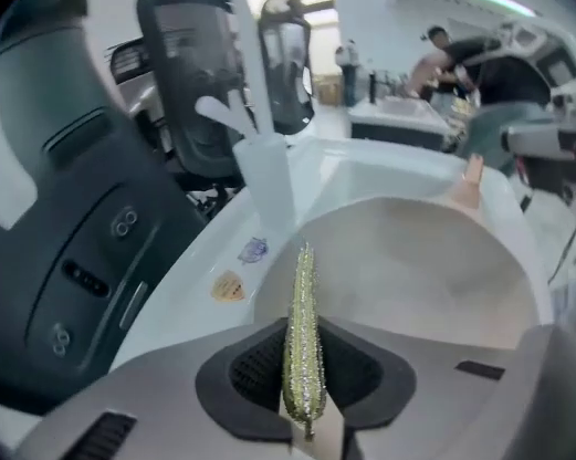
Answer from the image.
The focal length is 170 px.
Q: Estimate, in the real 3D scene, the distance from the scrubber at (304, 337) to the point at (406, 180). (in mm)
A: 333 mm
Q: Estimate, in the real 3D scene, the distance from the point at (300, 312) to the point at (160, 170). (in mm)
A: 395 mm
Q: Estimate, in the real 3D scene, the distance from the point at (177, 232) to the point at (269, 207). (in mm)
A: 256 mm
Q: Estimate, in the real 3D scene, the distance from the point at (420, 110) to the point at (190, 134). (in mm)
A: 1071 mm
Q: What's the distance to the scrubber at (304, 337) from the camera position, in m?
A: 0.078 m
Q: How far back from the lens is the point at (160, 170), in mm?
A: 305 mm
